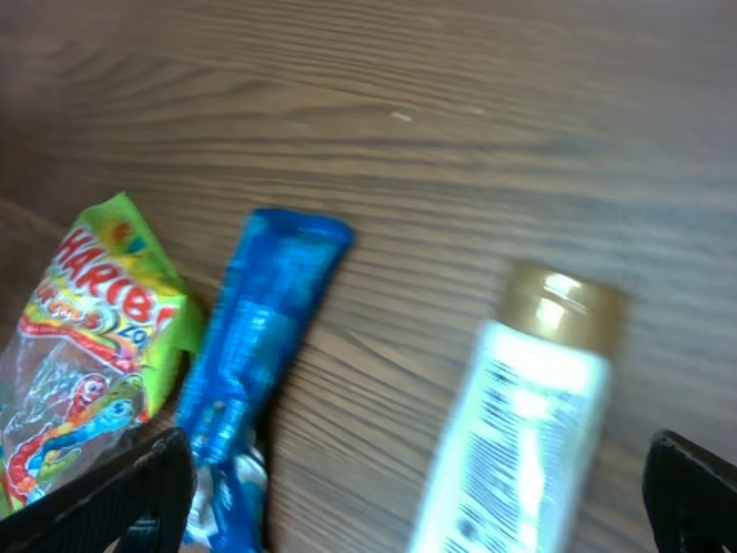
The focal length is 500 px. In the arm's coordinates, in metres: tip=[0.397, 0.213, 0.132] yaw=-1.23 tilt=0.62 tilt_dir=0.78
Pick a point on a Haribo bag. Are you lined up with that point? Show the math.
Haribo bag: at (111, 320)
Spot straight below the gripper: (493, 398)
Gap right in the image ≈ -0.206 m
Gap up in the image ≈ 0.030 m
Image right, in the arm's axes = (cos(yaw), sin(yaw)) = (cos(-1.23), sin(-1.23)) = (0.334, -0.942)
Image up, in the arm's axes = (-sin(yaw), cos(yaw)) = (0.942, 0.334)
Move = gap right × image right + gap up × image up = -0.206 × (0.334, -0.942) + 0.030 × (0.942, 0.334) = (-0.041, 0.204) m
New position = tip + move = (0.397, 0.213) + (-0.041, 0.204) = (0.356, 0.417) m
Distance to move = √((-0.041)² + 0.204²) = 0.208 m
Lined up (within 0.02 m)? 0.208 ≥ 0.02, so no
